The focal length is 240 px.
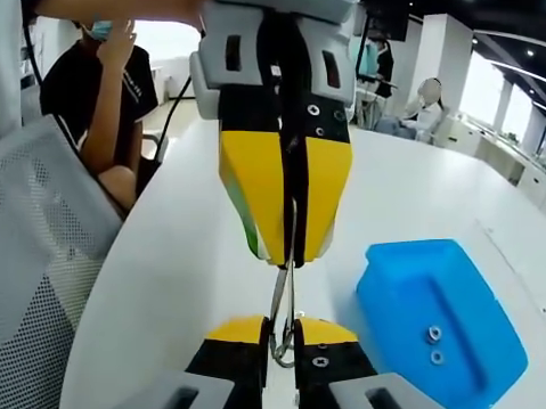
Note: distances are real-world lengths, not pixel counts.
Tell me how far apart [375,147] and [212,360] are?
2.035 ft

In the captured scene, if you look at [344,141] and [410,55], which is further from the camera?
[410,55]

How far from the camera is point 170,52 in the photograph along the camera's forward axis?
3373 millimetres

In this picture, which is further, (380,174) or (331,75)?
(380,174)

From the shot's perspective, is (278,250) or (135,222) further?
(135,222)

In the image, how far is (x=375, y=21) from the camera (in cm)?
134.0

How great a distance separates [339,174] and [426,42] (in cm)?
487.7

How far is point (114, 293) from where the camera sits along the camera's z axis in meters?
0.17

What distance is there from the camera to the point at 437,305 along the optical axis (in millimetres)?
193

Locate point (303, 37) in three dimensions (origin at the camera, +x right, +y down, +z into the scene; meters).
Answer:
(0.015, -0.087, 0.102)

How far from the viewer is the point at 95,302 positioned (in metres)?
0.16

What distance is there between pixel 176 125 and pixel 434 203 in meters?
3.01

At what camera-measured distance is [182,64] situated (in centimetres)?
353.7

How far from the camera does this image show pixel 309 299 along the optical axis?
0.20 metres

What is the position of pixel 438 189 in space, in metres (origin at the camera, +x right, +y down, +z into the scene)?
(0.350, -0.034, 0.426)

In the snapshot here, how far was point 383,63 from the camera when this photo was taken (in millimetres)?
1914

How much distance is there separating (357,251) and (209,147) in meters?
0.34
